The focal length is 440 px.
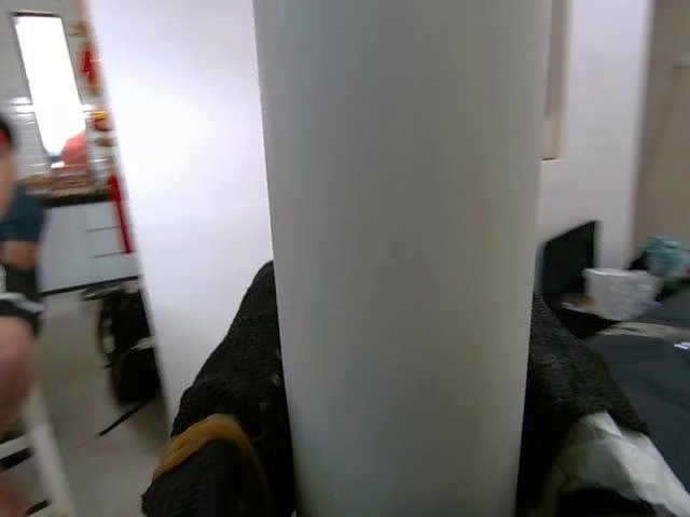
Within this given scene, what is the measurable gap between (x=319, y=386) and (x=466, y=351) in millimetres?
19

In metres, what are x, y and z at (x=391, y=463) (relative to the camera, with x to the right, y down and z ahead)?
(0.006, 0.026, 0.055)

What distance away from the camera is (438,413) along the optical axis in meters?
0.05

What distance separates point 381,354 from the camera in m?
0.06

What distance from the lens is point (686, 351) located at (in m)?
0.46

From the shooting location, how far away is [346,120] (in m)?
0.06

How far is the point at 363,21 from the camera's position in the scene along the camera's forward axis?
5.3cm

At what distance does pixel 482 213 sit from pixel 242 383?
3.8 centimetres

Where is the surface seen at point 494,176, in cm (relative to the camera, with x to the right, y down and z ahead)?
(2.0, -1.0, 5.7)

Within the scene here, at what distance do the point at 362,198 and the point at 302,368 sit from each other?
0.02m

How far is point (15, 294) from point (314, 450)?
3.453 feet

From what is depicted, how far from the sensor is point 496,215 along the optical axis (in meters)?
0.06

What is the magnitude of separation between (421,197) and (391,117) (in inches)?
0.45

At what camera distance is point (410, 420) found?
5.5cm

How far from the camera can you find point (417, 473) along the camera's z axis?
5.5 cm

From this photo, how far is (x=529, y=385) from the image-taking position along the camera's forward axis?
64 millimetres

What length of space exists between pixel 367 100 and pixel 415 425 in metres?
0.04

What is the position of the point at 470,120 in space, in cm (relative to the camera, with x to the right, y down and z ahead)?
(1.6, -1.7, 5.5)
